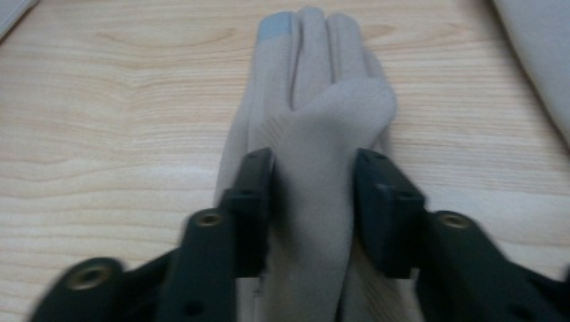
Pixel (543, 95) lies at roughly 5 in from the camera.
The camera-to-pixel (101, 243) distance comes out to 5 in.
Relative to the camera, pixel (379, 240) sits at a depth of 3 in.
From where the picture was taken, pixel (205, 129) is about 6 in away.
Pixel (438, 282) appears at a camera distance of 2 in.
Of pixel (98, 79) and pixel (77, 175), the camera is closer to pixel (77, 175).
